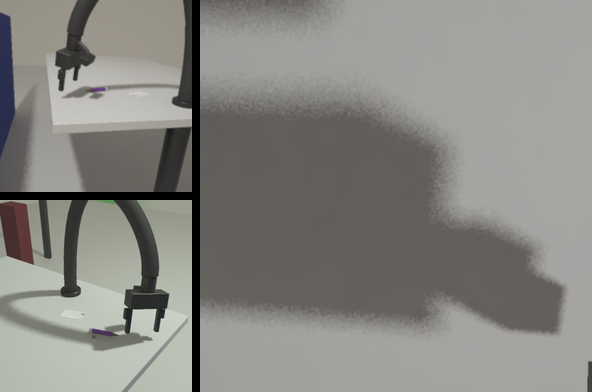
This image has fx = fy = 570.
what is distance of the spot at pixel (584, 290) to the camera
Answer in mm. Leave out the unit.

145

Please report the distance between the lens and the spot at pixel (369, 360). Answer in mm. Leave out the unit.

170

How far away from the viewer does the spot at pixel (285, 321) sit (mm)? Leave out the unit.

172

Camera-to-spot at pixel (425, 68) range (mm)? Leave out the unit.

136

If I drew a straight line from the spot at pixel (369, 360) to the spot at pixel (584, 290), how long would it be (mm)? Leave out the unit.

66

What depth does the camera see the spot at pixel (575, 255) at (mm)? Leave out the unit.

143

